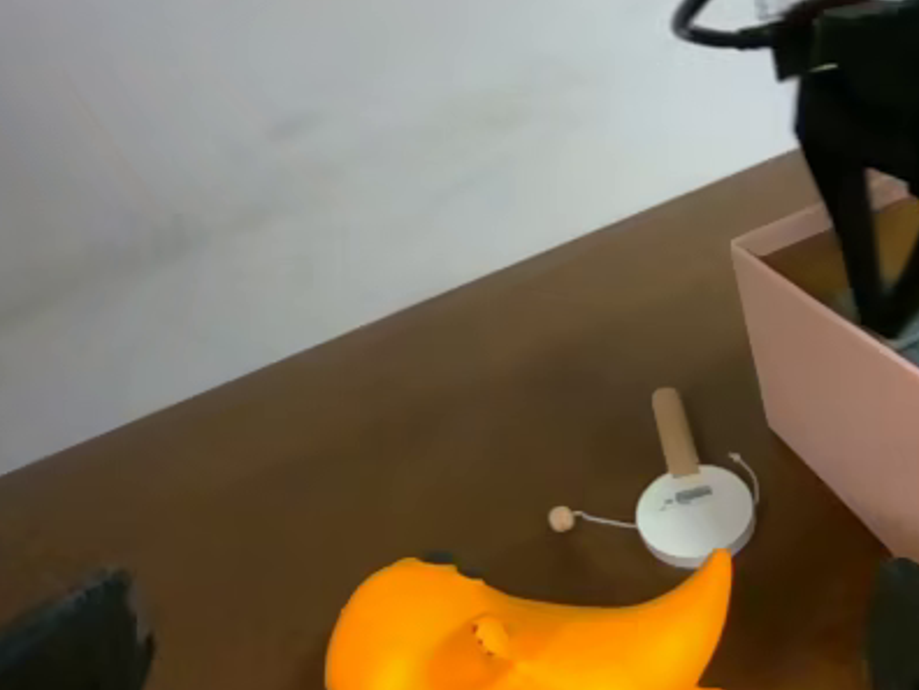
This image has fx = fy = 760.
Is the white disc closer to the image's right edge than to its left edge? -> yes
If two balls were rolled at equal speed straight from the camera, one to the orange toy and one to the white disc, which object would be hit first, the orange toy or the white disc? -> the orange toy
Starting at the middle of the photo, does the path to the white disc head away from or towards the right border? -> towards
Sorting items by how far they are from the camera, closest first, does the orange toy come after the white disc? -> no
